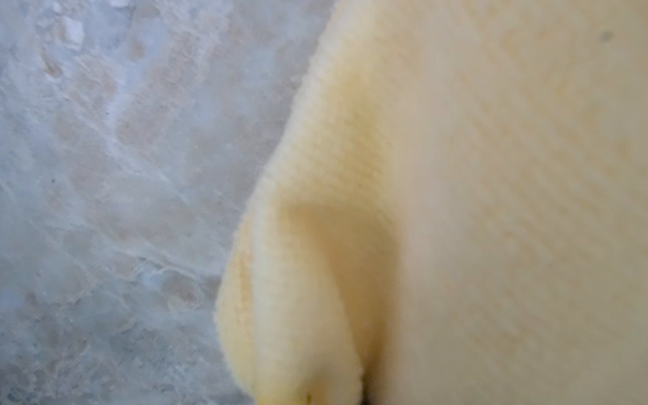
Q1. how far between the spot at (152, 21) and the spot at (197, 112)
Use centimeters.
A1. Approx. 2.1 cm.

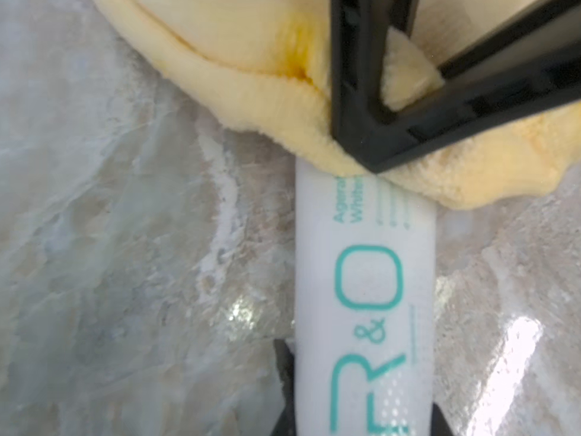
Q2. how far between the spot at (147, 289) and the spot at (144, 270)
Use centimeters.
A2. Approx. 0.5 cm.

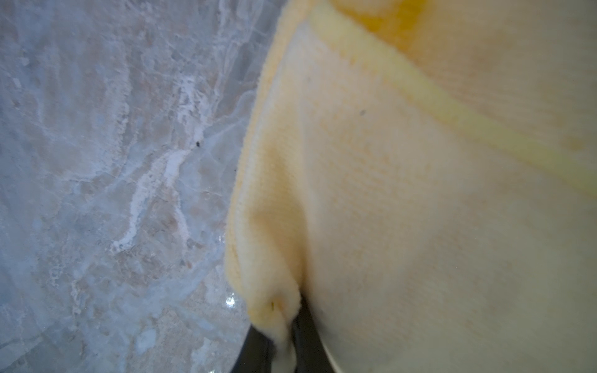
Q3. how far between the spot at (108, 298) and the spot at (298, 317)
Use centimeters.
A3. Approx. 16.3 cm.

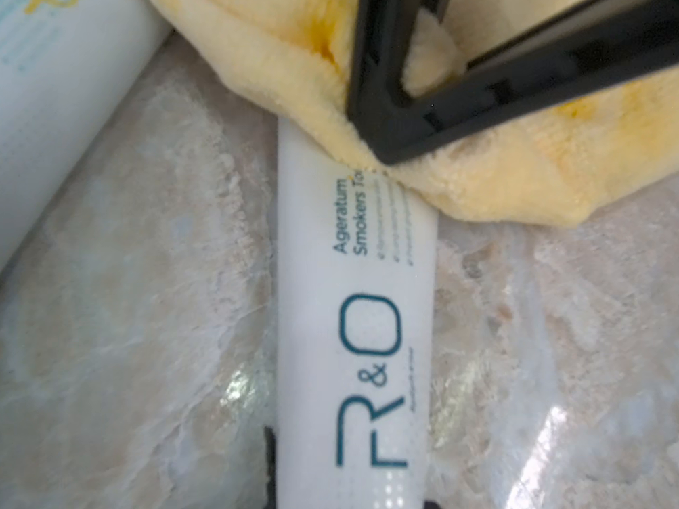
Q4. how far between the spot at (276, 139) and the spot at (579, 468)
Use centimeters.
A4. Approx. 10.9 cm.

